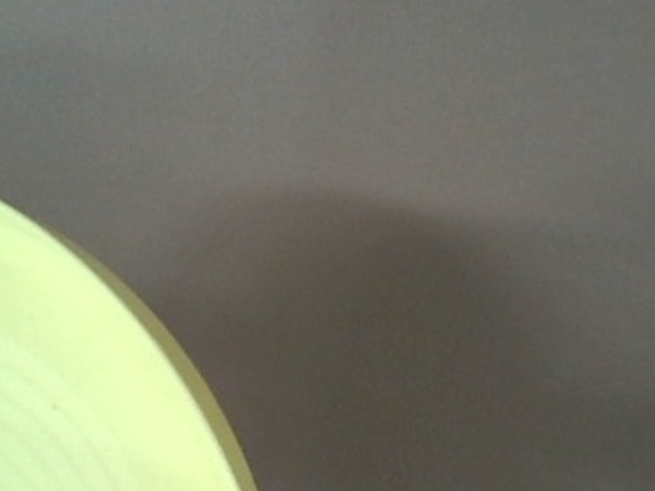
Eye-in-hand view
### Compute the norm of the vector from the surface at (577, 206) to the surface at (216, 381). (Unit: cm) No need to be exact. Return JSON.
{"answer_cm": 17}

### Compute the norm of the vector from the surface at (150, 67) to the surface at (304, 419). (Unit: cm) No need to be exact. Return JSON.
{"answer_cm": 16}

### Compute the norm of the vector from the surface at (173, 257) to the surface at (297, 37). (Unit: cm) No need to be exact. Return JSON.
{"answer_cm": 11}

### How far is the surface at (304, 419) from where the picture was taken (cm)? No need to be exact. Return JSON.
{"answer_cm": 37}

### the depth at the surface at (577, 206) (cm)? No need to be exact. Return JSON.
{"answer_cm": 32}

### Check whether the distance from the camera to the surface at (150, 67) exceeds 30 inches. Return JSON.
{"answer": false}

